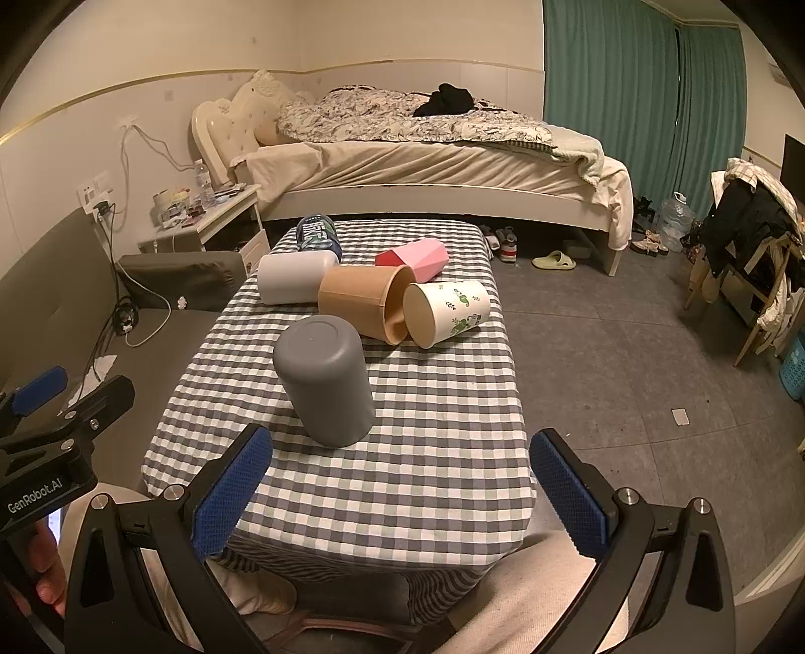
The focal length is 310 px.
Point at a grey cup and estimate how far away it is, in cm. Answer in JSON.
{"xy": [325, 380], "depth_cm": 20.6}
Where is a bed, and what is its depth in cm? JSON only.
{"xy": [428, 166], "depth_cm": 117.9}
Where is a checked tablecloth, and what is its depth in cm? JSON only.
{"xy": [428, 453], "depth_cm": 25.5}
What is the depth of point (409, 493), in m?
0.229
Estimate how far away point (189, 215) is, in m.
0.943
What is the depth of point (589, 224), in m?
1.204
